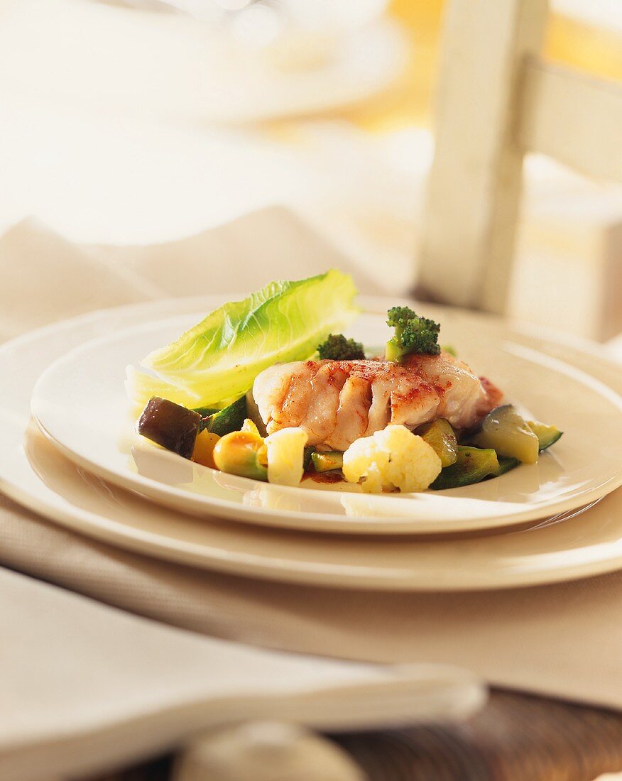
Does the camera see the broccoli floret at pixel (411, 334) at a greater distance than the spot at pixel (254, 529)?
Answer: Yes.
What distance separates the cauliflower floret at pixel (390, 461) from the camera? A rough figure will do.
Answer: Depth: 0.54 m.
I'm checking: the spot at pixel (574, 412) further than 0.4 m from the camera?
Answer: Yes.
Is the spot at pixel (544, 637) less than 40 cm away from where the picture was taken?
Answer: No.
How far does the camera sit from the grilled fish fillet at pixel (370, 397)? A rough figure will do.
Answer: The depth is 0.59 m.
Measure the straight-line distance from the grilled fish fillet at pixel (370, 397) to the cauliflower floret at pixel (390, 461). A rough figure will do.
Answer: Straight line: 0.05 m.
